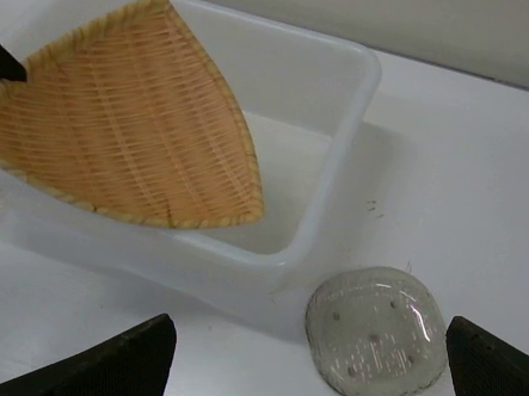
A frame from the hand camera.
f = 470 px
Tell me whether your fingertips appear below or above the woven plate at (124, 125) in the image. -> Below.
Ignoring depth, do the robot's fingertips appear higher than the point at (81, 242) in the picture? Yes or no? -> No.
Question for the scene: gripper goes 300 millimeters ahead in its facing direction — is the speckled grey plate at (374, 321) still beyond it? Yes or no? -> No.
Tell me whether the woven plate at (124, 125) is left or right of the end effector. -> Left.
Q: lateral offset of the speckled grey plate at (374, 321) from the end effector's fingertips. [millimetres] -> 54 millimeters right.
